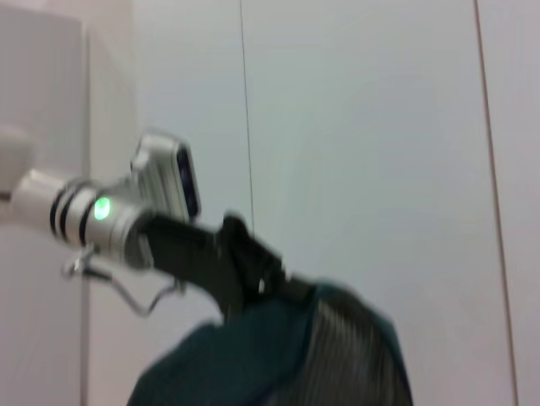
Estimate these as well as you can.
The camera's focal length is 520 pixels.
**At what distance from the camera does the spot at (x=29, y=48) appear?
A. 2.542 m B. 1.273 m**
B

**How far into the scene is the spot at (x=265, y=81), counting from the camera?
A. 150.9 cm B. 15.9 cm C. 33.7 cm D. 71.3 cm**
D

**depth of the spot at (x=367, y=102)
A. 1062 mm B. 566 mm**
B

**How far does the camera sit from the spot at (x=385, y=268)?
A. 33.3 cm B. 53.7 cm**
B

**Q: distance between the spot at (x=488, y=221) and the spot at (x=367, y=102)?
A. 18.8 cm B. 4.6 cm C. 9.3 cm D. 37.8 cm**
A

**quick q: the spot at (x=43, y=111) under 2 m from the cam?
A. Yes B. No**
A

